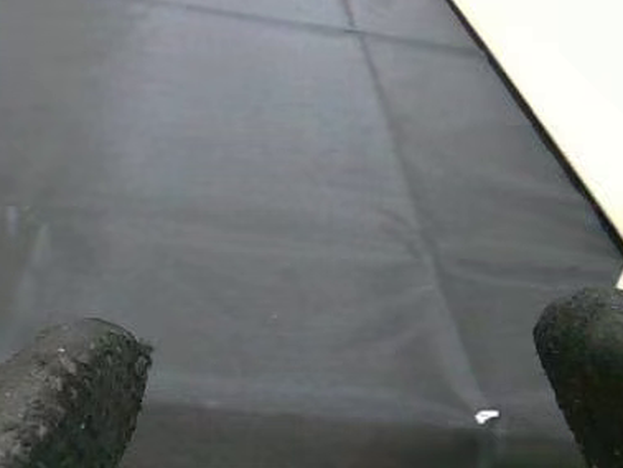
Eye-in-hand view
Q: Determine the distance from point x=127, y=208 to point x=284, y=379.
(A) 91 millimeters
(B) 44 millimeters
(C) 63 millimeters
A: A
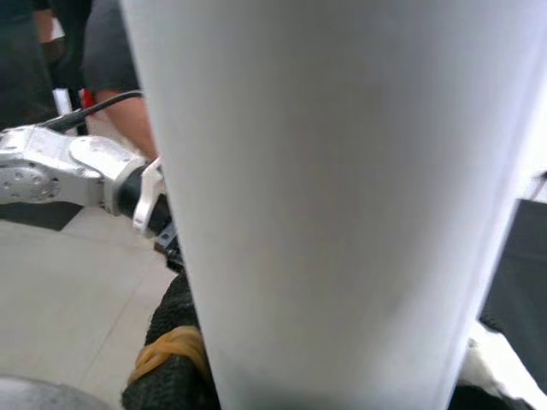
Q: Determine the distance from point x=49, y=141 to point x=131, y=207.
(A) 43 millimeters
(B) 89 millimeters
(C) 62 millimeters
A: B
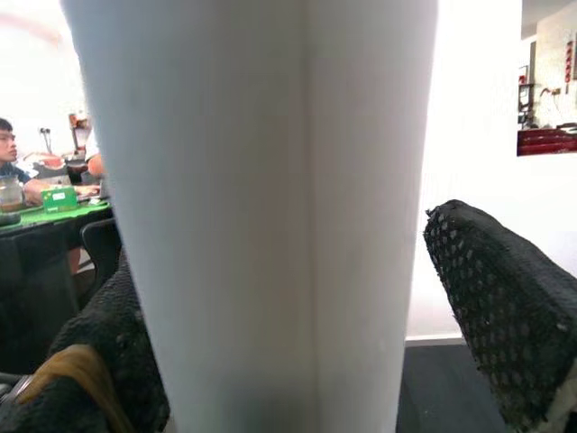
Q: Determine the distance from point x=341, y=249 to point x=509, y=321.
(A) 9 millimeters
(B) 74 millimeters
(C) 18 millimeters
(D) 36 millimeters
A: D
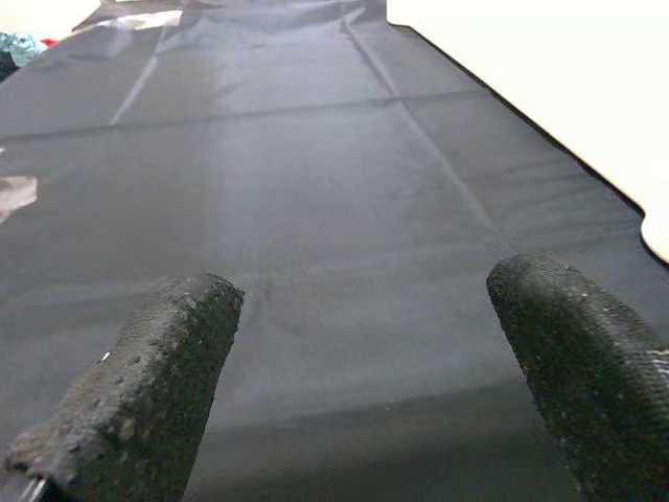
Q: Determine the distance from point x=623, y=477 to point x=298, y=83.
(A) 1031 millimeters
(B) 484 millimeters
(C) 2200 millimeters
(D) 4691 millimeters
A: B
